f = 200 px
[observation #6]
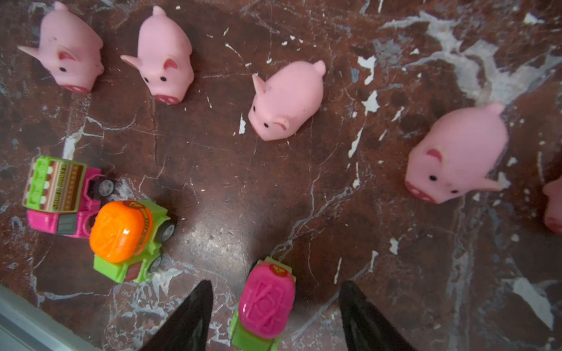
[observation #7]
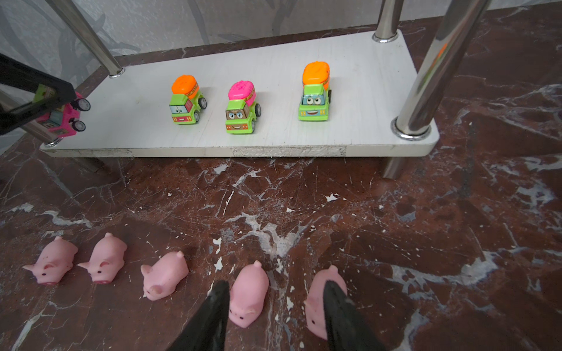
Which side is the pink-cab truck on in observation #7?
Left.
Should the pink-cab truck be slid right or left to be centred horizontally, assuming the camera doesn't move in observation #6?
Right.
